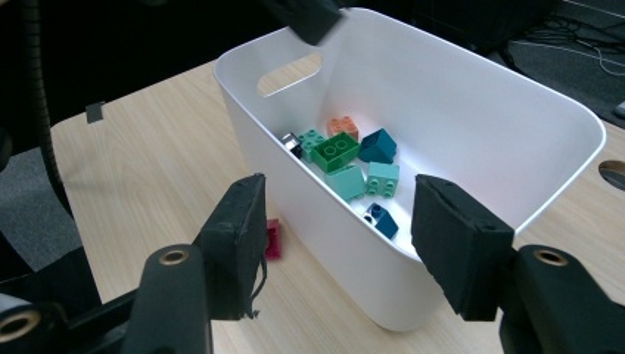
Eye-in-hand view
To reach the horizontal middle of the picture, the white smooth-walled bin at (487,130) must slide left.
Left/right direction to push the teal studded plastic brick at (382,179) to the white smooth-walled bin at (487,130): right.
